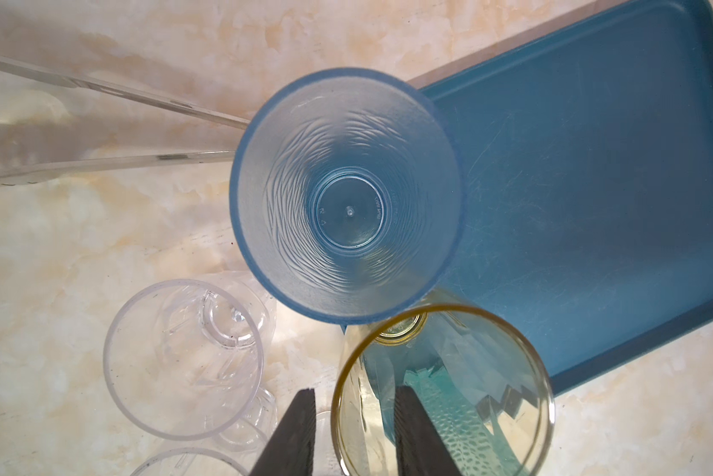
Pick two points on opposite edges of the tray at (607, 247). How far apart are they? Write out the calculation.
Real size ≈ 28.0 cm
Edge pixels: (531, 42), (658, 345)
Size in the image = √((658 − 531)² + (345 − 42)²) = 329 px
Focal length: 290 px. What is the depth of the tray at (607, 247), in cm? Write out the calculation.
Depth = focal length × real size / size in the image = 290 × 28.0 / 329 = 24.7 cm
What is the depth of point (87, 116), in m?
0.218
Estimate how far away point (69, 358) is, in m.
0.230
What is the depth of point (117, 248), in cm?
22.7
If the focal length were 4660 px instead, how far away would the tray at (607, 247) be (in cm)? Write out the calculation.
Depth = focal length × real size / size in the image = 4660 × 28.0 / 329 = 396.6 cm
